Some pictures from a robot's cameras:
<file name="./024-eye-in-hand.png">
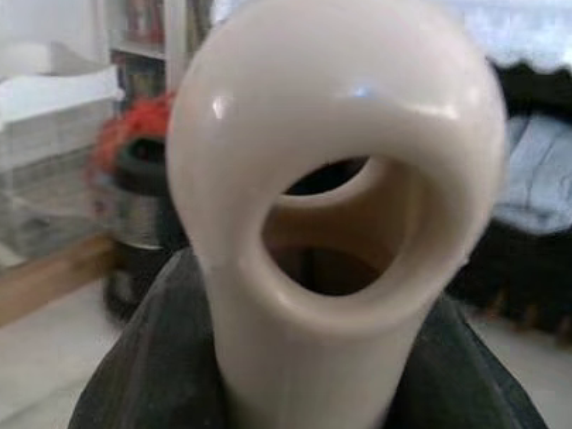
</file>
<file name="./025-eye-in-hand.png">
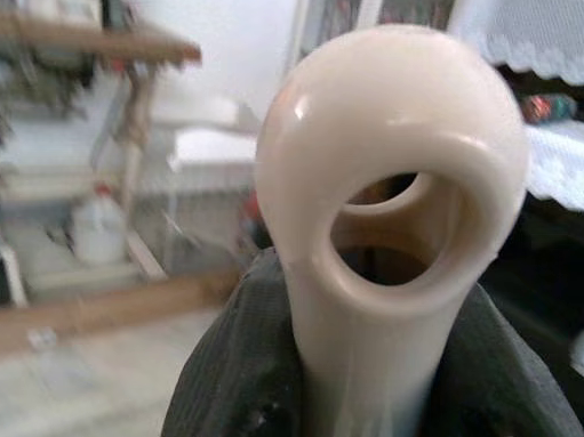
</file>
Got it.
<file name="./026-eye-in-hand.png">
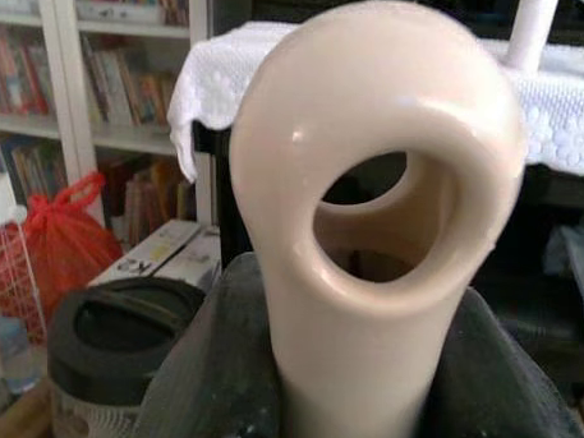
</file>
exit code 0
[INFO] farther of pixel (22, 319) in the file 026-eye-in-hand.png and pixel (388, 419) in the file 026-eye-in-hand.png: pixel (22, 319) in the file 026-eye-in-hand.png
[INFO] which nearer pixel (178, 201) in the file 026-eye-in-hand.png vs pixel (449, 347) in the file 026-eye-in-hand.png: pixel (449, 347) in the file 026-eye-in-hand.png
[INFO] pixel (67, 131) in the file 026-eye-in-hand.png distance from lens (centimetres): 120
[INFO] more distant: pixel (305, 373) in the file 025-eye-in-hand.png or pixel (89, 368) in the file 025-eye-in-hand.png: pixel (89, 368) in the file 025-eye-in-hand.png
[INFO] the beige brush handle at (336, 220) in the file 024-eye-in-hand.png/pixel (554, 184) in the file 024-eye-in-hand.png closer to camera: beige brush handle at (336, 220) in the file 024-eye-in-hand.png
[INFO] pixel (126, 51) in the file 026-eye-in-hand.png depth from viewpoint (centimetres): 124
